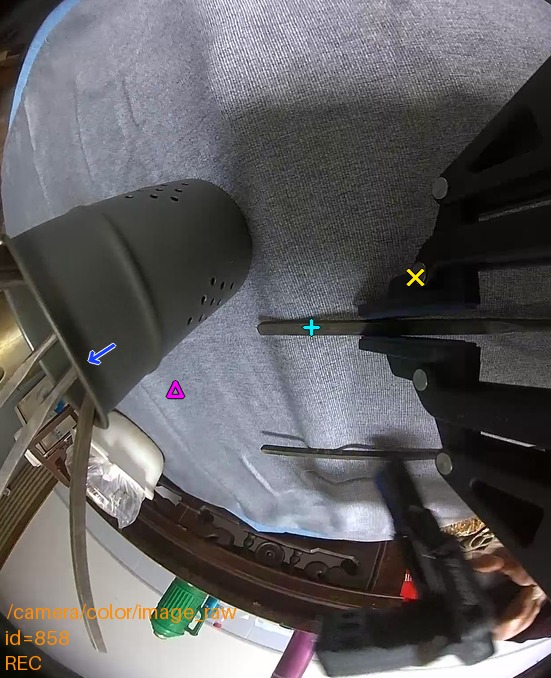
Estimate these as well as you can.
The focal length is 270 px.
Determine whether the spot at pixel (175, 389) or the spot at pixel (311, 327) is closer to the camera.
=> It looks like the spot at pixel (311, 327) is nearer.
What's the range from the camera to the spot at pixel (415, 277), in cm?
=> 7.7 cm, roughly.
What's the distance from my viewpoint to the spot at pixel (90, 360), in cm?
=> About 5.9 cm.
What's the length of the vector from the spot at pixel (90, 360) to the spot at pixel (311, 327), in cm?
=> About 10.6 cm, straight-line.
